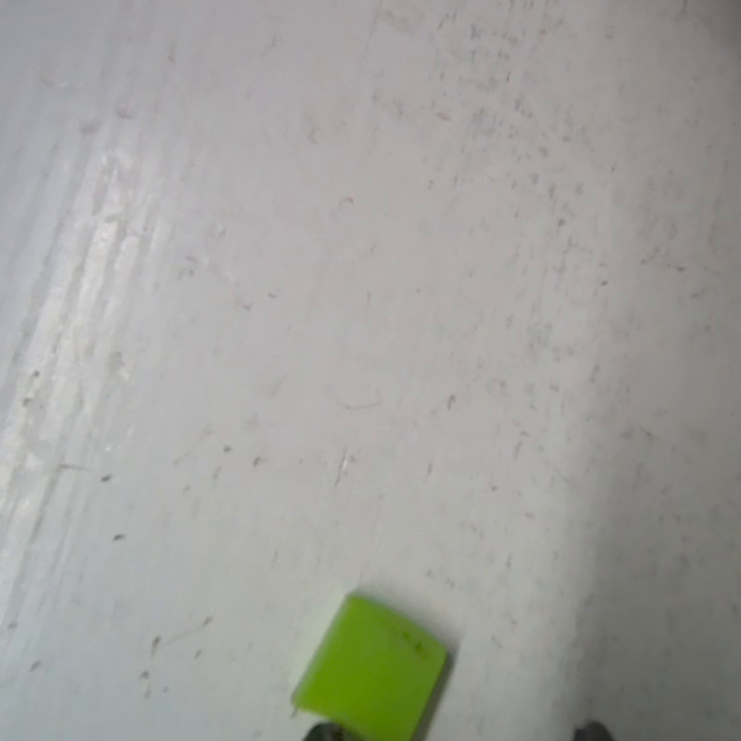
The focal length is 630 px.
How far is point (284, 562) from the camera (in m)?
0.102
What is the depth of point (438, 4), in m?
0.124
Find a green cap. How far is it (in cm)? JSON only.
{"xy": [371, 678], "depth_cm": 9.8}
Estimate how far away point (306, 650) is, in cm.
10.1
